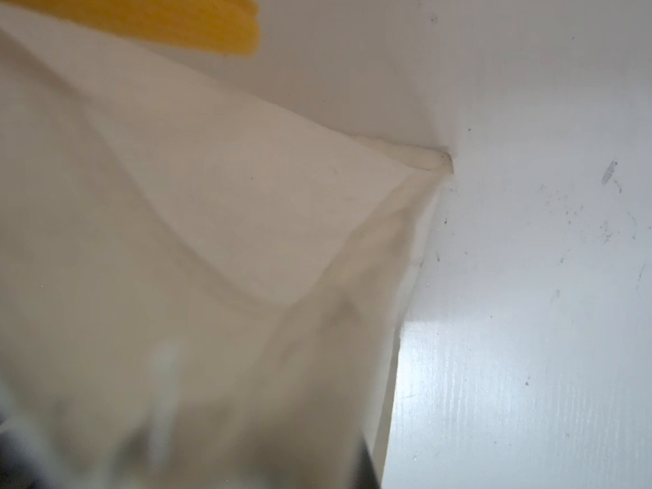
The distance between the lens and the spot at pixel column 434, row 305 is 25.7 centimetres.
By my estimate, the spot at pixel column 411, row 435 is 27.4 centimetres from the camera.
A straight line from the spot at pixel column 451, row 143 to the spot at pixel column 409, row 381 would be 15.1 centimetres long.
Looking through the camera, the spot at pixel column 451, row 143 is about 23.9 centimetres away.
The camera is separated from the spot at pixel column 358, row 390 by 25.4 centimetres.
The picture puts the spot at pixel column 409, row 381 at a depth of 26.9 centimetres.
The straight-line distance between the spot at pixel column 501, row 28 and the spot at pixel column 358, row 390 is 23.0 centimetres.
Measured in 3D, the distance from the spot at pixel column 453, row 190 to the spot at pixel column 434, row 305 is 7.2 centimetres.
